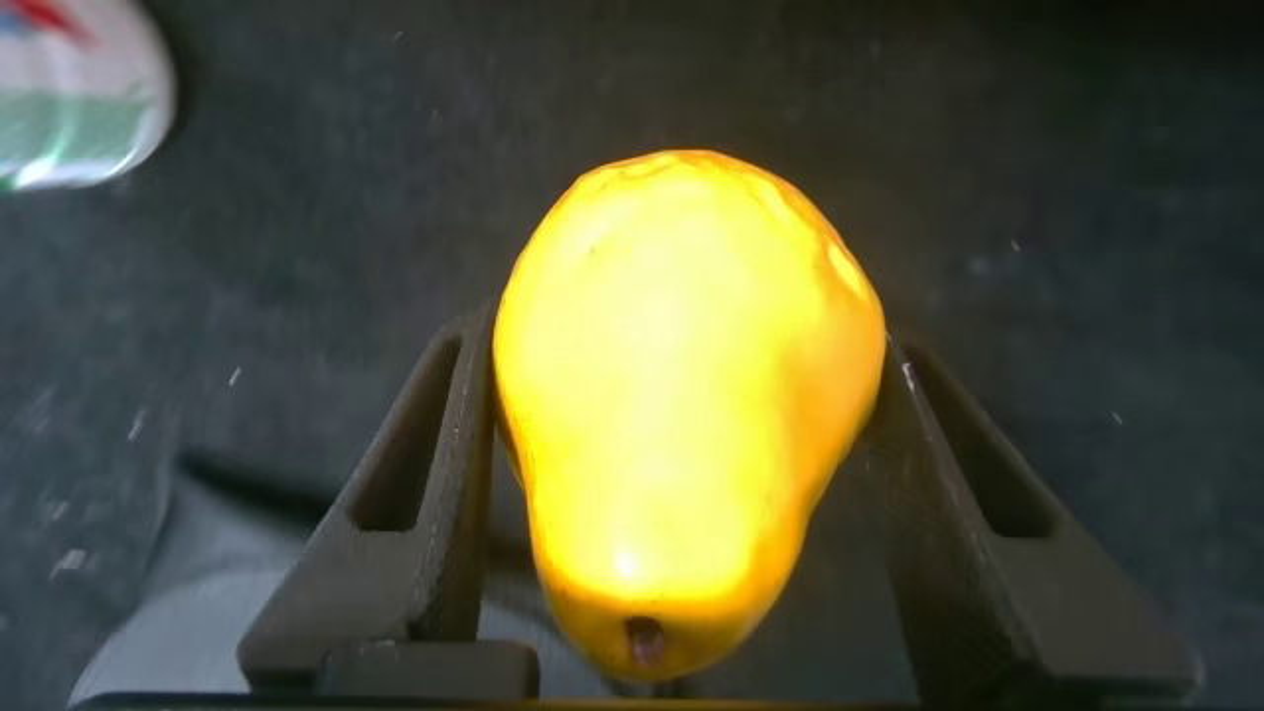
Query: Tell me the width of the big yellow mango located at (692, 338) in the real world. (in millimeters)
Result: 58 mm
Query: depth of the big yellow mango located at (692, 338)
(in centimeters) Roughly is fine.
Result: 9 cm
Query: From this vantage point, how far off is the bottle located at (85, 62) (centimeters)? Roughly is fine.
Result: 13 cm
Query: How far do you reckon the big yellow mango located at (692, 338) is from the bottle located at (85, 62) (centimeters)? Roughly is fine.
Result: 14 cm
